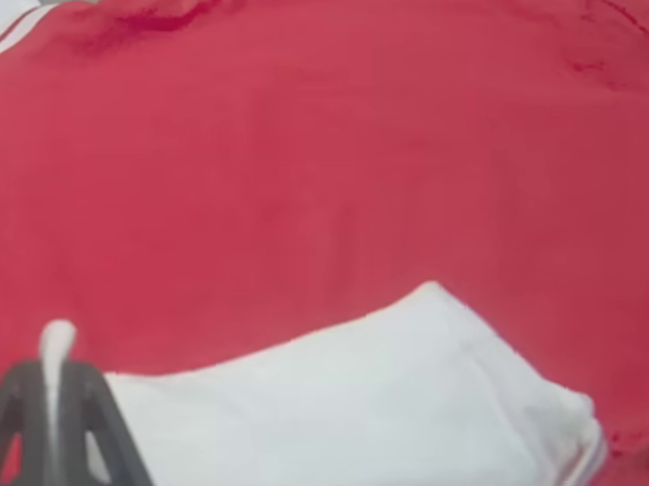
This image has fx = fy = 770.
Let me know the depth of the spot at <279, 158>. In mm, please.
It's about 292 mm away.
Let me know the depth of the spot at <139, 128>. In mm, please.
It's about 283 mm away.
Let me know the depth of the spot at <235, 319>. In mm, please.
It's about 228 mm away.
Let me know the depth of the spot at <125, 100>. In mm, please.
It's about 294 mm away.
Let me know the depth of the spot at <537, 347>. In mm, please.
It's about 267 mm away.
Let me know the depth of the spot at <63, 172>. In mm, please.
It's about 252 mm away.
